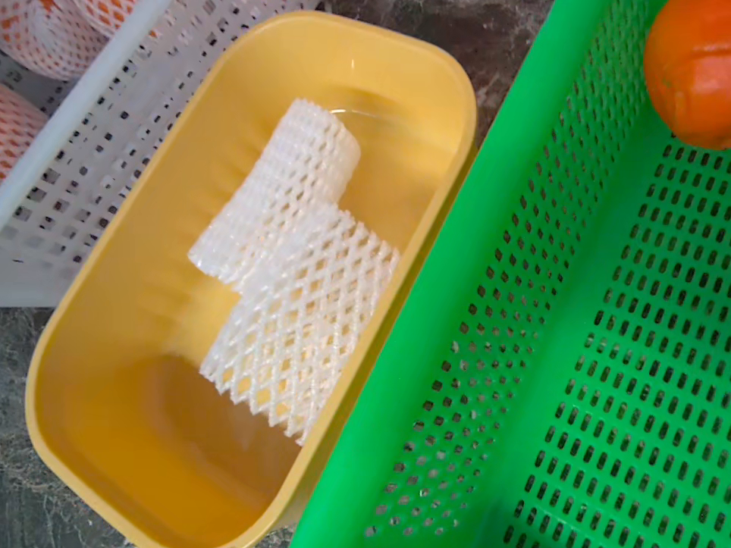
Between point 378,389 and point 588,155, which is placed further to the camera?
point 588,155

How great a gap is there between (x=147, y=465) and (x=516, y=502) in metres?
0.188

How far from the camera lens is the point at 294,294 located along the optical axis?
249mm

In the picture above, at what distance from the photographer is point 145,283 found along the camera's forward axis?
1.057 ft

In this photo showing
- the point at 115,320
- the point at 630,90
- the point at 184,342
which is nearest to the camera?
the point at 630,90

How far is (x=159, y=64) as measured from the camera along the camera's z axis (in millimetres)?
305

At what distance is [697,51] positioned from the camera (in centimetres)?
19.0

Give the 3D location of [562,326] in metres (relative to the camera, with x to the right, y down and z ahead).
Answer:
(0.096, 0.024, 0.234)

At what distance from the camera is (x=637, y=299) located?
22.6cm

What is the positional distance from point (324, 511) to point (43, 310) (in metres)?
0.316

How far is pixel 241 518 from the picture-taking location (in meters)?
0.267

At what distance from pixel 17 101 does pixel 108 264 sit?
195 millimetres

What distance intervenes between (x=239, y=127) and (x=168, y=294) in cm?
10.0

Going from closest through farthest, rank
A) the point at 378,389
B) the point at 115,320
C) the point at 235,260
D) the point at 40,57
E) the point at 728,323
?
1. the point at 378,389
2. the point at 728,323
3. the point at 235,260
4. the point at 115,320
5. the point at 40,57

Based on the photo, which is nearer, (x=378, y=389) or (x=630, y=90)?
(x=378, y=389)

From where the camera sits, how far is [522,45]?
1.017 feet

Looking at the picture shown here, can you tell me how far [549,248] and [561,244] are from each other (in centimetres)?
1.3

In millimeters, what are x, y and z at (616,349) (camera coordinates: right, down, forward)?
(121, 34, 225)

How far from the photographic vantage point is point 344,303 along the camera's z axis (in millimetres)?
244

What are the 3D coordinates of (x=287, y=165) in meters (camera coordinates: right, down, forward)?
(-0.036, -0.051, 0.281)

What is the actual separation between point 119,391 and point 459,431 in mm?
207

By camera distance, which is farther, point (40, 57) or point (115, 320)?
point (40, 57)

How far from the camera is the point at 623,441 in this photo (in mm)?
213
